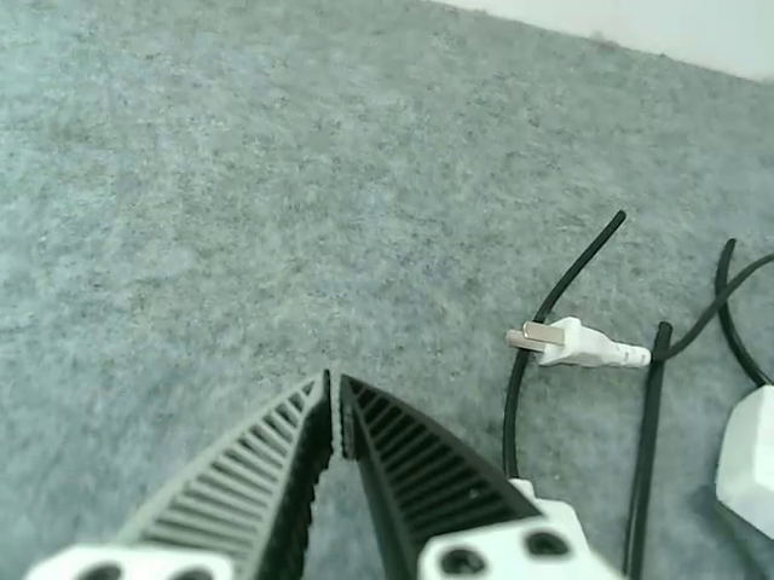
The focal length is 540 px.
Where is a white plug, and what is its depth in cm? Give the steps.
Pixel: (562, 343)
Endpoints: (578, 364), (579, 320)
Size in pixels = √((579 - 578)² + (364 - 320)²) = 44 px
Physical size ≈ 1.7 cm
Depth = focal length · physical size / size in pixels = 540 · 1.7 / 44 = 20.9 cm
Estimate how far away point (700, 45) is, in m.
0.364
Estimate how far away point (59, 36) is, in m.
0.278
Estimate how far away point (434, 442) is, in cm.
10.1
